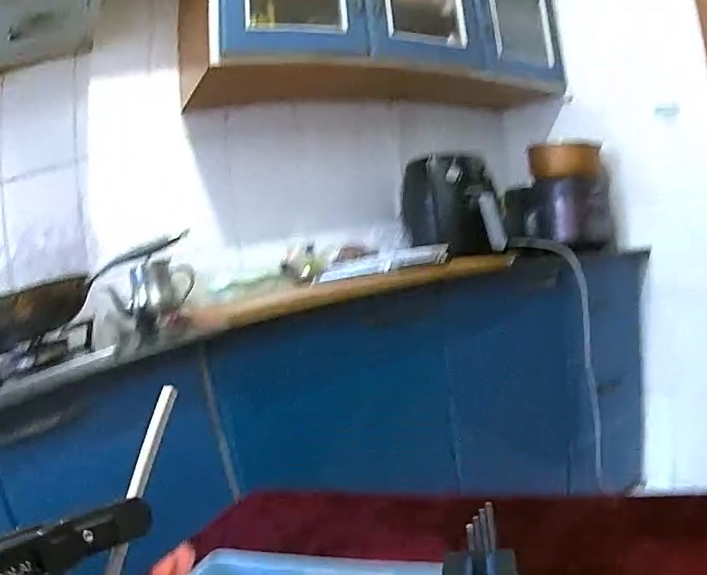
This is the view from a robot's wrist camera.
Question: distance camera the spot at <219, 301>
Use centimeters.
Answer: Approximately 122.3 cm.

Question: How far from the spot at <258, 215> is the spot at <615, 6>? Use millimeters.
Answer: Around 1222 mm, point to point.

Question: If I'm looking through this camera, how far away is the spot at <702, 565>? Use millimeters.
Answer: About 304 mm from the camera.

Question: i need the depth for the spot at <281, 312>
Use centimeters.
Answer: The depth is 82.9 cm.

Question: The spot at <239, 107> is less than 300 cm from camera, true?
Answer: Yes

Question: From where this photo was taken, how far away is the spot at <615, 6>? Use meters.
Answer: It's about 1.345 m away.

